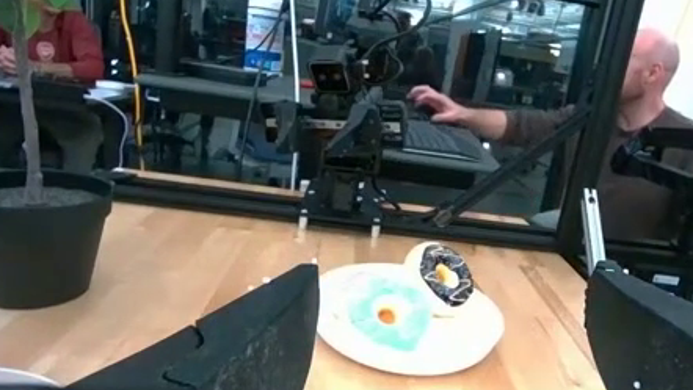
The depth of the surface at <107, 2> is 2363 mm.
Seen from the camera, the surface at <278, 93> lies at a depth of 1096 mm.
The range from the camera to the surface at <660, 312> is 75 mm.
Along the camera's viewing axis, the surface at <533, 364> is 458 mm out.
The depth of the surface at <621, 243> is 807 mm.
